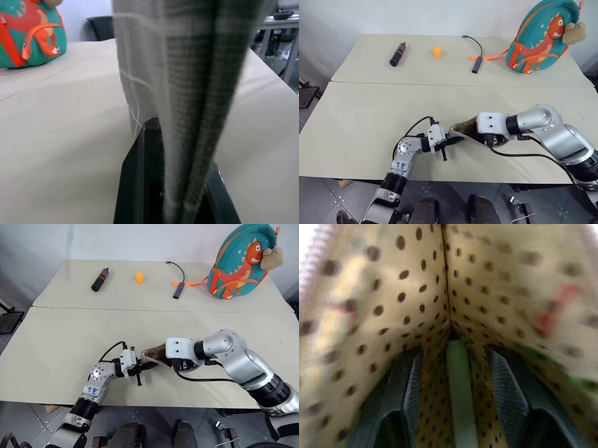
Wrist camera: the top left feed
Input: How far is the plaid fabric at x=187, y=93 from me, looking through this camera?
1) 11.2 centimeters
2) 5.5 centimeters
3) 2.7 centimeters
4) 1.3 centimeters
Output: 2
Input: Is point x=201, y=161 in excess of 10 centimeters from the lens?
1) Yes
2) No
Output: 2
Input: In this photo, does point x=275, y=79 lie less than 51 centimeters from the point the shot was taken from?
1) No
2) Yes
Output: 2
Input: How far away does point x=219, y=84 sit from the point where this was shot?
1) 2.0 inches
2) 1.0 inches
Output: 1
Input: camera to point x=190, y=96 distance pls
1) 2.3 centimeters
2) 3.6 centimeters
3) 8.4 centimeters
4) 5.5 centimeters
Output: 4
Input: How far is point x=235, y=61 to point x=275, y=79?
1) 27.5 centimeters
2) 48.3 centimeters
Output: 1
